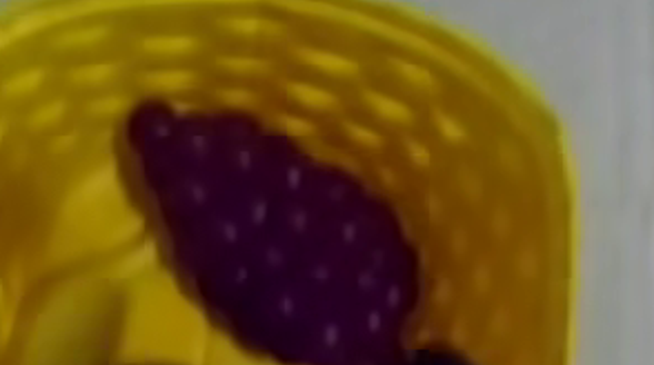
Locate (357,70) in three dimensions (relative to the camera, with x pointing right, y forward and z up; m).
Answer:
(0.010, 0.278, 0.036)

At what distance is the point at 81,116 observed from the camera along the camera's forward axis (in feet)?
0.972

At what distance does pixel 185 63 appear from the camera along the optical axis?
285mm

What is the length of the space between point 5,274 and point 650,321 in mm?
267

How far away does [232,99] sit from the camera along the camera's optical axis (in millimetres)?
301

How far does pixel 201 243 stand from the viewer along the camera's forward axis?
29.9cm

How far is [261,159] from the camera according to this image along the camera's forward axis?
30.4 cm

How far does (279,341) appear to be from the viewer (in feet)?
0.988

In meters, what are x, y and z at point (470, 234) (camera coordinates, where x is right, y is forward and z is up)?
(0.047, 0.281, -0.017)

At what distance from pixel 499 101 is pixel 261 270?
0.334ft

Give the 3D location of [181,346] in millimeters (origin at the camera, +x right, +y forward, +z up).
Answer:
(-53, 313, -61)

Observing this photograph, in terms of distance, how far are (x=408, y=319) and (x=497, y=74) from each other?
0.099m

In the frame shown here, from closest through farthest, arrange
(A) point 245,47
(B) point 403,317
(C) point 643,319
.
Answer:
(A) point 245,47 → (B) point 403,317 → (C) point 643,319

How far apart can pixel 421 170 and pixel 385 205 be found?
2.5cm

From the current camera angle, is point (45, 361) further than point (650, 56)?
No

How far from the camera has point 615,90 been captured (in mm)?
382

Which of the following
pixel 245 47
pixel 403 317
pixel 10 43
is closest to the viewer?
pixel 10 43

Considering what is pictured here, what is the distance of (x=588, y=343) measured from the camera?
0.350 metres

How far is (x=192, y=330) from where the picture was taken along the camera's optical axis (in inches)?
12.42

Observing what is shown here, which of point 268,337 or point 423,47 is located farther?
point 268,337

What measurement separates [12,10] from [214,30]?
0.214 feet

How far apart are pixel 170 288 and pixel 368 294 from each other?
2.96 inches

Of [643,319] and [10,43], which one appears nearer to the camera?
[10,43]
